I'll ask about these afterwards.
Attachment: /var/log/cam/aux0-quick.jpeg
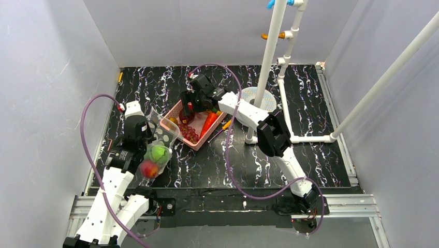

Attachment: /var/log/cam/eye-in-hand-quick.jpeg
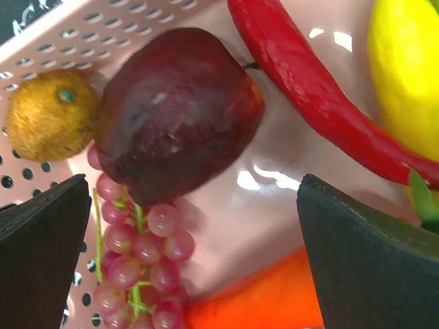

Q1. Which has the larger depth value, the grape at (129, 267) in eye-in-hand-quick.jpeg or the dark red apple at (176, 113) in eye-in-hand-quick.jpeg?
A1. The grape

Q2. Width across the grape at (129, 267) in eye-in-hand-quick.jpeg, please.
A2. Roughly 0.7 inches

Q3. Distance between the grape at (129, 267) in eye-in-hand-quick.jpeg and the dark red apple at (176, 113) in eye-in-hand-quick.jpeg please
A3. Roughly 4.1 inches

